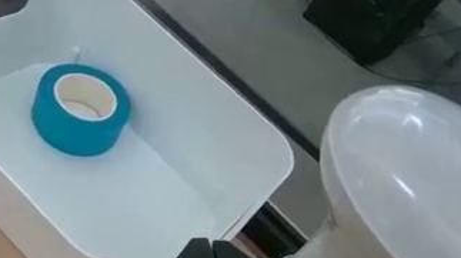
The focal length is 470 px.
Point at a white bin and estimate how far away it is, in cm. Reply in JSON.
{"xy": [102, 214], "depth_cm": 29.2}
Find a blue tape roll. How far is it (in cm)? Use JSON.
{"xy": [79, 136], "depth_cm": 29.7}
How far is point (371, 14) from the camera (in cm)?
236.9
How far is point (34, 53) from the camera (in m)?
0.33
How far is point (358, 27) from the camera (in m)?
2.43
